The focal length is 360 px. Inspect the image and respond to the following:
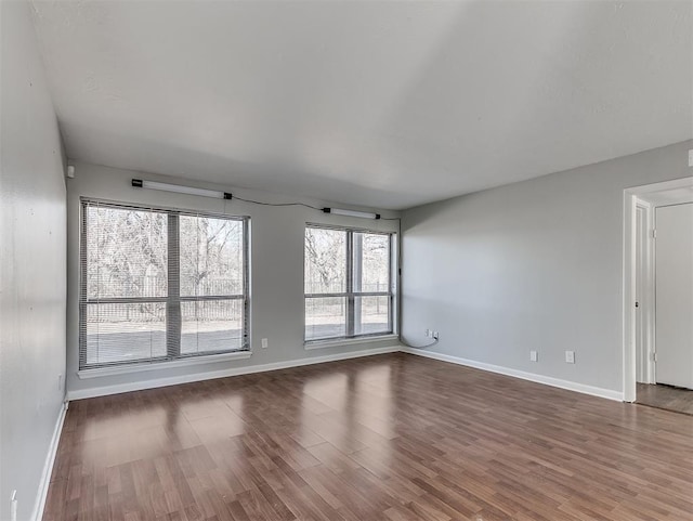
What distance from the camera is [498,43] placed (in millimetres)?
1892

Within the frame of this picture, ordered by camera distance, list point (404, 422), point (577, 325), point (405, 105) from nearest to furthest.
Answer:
point (405, 105) < point (404, 422) < point (577, 325)

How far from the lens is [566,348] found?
160 inches

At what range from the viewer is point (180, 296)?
432 centimetres

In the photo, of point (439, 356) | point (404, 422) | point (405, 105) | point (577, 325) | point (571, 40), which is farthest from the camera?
point (439, 356)

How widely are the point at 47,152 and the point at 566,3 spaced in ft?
9.65

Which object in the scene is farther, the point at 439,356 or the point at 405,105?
the point at 439,356

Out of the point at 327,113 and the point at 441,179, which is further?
the point at 441,179

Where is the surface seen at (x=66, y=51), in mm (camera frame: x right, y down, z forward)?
(-1527, -1140, 1960)

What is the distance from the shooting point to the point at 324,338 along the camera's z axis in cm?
555

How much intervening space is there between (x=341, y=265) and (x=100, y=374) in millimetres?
3419

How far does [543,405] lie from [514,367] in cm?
107

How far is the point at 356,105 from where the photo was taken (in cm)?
256

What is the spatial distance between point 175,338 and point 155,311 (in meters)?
0.40

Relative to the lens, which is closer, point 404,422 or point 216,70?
point 216,70

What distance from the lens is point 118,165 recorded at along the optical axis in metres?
3.89

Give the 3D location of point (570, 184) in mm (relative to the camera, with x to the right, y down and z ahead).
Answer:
(2543, -862, 4086)

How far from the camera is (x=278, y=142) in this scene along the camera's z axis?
325 cm

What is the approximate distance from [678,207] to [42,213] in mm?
6070

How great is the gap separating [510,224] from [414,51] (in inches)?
131

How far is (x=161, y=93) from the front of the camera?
2.39 m

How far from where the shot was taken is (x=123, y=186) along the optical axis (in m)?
4.02

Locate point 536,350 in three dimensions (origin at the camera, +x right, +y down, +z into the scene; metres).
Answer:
(2.30, 1.09, 4.34)
